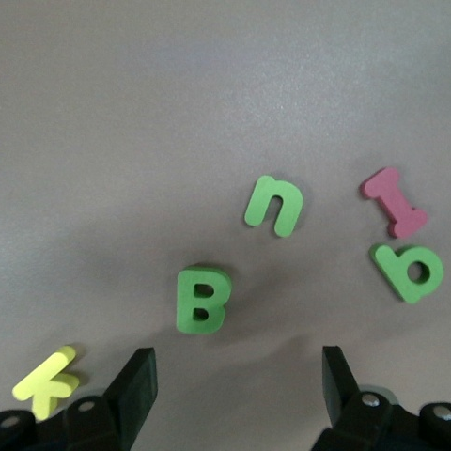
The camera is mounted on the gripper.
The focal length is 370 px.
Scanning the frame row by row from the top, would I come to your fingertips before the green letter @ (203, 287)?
No.

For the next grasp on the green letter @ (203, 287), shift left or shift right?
left

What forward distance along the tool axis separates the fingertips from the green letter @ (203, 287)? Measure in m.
0.014 metres.

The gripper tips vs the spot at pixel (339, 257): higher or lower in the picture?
Lower.

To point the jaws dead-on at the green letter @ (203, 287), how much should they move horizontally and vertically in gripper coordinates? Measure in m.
0.018 metres left / 0.030 metres up.

